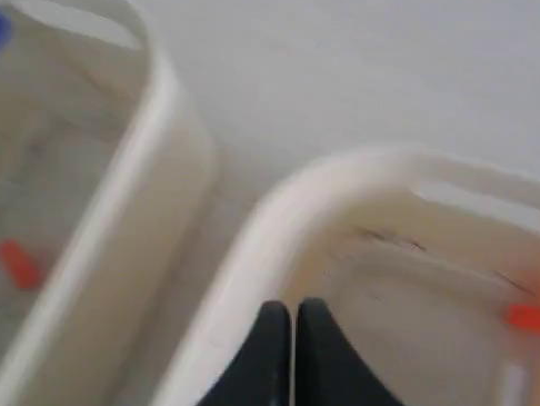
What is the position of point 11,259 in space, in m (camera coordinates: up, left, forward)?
(-0.037, 0.169, 0.371)

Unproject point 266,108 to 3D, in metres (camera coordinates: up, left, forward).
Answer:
(0.065, 0.003, 0.374)

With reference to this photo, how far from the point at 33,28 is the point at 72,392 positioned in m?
0.220

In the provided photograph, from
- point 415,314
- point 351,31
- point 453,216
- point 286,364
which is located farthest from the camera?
point 351,31

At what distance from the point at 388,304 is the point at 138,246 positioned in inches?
5.85

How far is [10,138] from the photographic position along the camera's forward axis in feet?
1.312

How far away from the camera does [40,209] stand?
0.390m

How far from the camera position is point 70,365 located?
0.820ft

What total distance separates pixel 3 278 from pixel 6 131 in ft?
0.336

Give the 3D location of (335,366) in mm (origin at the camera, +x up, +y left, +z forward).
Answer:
(-26, -10, 88)

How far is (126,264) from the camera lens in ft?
0.846

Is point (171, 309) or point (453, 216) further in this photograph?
point (171, 309)

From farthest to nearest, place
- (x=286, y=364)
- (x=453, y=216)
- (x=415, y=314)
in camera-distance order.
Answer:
(x=415, y=314), (x=453, y=216), (x=286, y=364)

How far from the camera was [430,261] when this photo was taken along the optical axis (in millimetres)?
311

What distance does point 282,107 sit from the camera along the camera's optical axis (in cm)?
37.2

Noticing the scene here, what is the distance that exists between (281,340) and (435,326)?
0.788 ft

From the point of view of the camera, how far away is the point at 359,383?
8.3 centimetres

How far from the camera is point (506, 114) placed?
342mm

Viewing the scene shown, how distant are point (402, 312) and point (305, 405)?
24.0cm

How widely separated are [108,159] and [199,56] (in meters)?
0.098

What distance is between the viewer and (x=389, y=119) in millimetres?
356

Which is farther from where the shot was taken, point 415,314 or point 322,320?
point 415,314

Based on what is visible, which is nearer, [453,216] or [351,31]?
[453,216]
